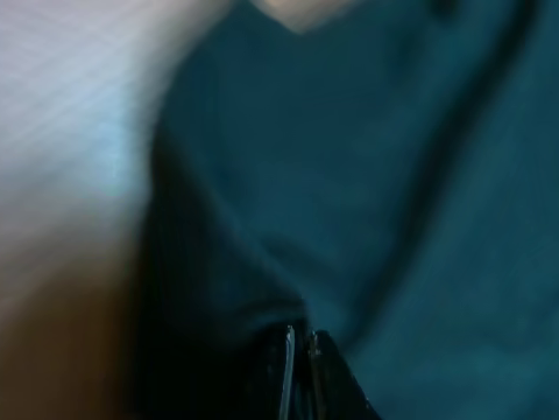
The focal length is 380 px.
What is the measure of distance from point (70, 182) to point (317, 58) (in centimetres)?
10.6

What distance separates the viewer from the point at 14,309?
4.99 inches

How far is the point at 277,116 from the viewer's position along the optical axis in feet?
0.511

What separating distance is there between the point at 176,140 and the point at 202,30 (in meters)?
0.046

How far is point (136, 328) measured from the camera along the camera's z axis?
0.433ft

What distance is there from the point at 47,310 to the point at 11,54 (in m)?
0.085

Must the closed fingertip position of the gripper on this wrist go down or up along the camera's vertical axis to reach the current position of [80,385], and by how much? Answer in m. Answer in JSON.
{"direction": "down", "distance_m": 0.025}

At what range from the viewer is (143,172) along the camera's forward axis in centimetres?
13.9

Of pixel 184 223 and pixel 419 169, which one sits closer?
pixel 184 223

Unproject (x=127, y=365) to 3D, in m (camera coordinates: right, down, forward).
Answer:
(-0.051, 0.053, 0.131)

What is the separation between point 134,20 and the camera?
0.142 meters

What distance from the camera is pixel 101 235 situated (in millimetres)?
135

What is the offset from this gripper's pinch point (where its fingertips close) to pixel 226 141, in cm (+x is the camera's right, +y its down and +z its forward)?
(-2.5, -6.0, 5.2)

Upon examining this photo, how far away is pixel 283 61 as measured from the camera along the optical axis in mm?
156

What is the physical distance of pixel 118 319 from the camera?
13.2cm

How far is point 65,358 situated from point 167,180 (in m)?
0.068

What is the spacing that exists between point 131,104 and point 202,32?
1.56 inches

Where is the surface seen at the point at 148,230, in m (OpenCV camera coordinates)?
(-0.046, 0.007, 0.137)

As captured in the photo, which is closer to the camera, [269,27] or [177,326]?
[177,326]

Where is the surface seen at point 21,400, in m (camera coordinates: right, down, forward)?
(-0.083, 0.062, 0.127)

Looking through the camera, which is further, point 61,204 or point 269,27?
point 269,27

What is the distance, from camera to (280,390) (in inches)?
2.51

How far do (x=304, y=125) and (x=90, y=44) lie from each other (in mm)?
83

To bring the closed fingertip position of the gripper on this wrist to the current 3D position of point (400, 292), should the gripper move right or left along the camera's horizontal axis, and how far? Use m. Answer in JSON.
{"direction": "right", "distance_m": 0.048}

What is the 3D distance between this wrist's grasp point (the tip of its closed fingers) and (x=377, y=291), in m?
0.077
